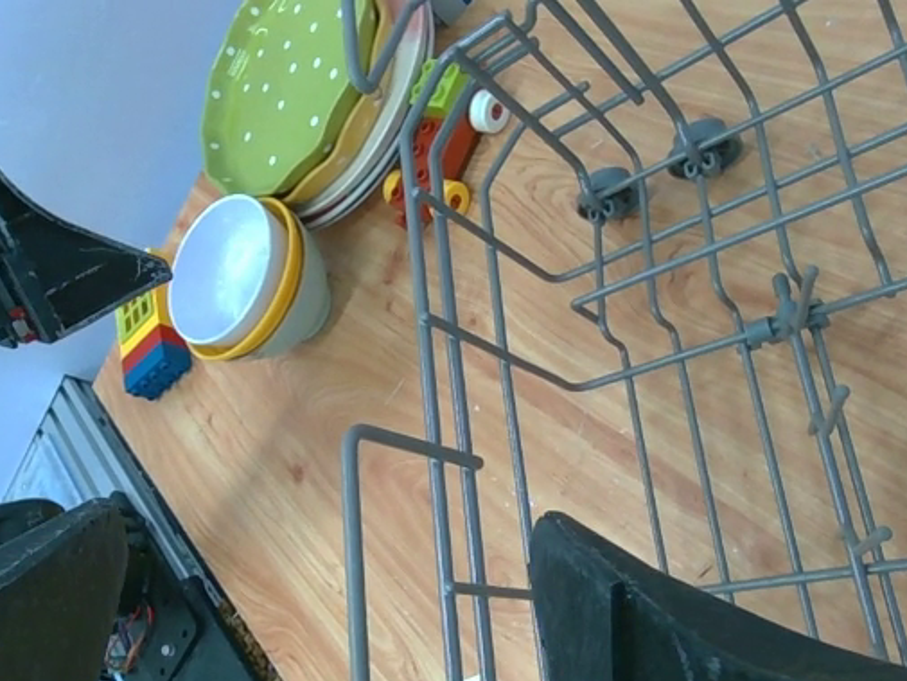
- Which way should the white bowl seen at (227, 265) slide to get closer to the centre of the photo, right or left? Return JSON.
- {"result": "right"}
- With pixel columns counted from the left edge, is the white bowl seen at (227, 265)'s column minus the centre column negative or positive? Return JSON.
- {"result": "negative"}
